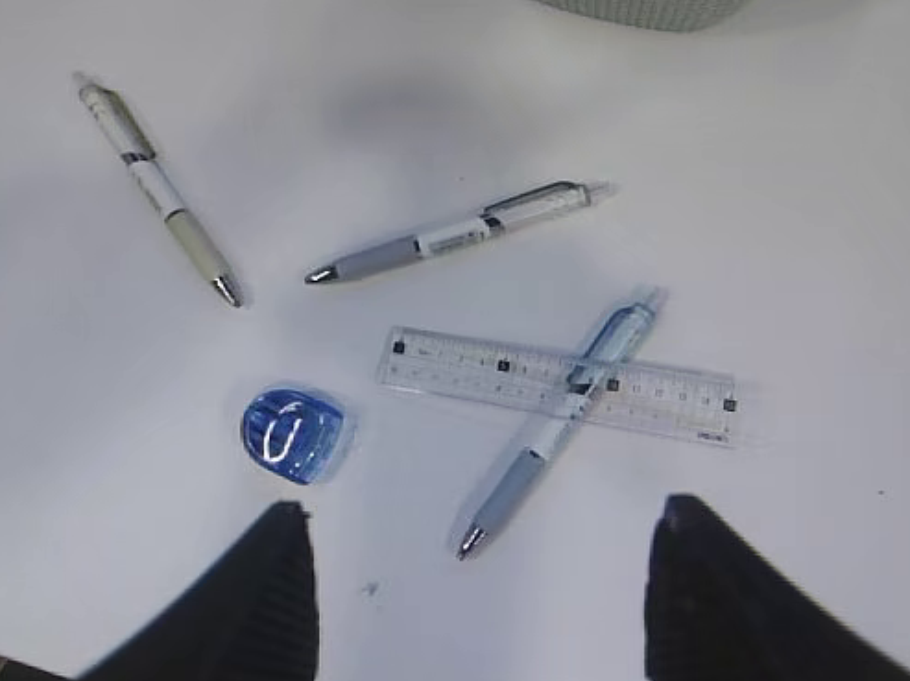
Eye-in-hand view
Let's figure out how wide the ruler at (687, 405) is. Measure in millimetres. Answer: ~30 mm
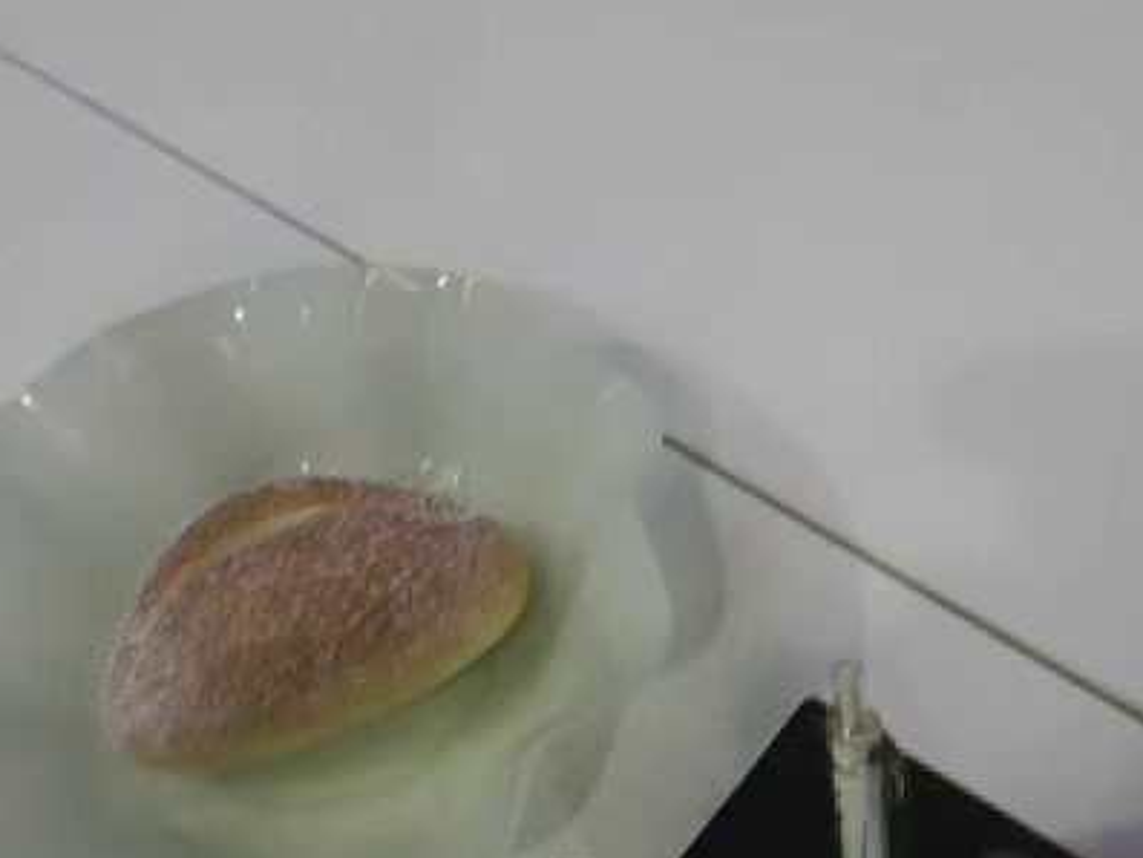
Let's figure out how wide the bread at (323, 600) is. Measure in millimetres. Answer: ~67 mm
